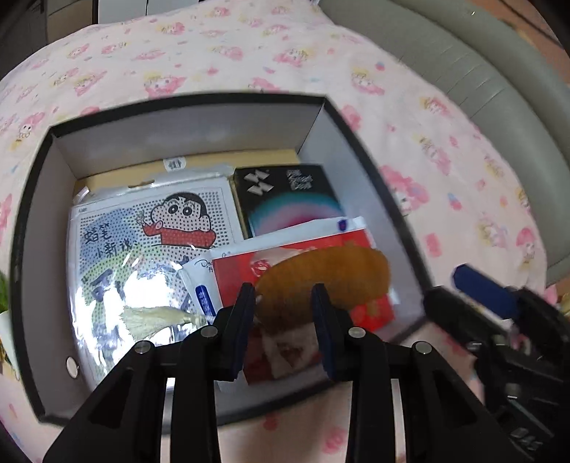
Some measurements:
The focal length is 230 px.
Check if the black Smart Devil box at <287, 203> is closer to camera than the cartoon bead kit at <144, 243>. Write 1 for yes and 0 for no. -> 0
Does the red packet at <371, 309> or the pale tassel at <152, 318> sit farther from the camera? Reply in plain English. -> The red packet sits farther back.
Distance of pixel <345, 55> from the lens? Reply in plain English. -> It's 40.4cm away.
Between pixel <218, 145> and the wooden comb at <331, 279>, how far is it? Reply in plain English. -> Roughly 18.3cm in a straight line.
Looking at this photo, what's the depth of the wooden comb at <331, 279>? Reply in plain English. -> Looks like 15.9cm.
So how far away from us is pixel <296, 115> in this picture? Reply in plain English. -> It's about 22.4cm away.
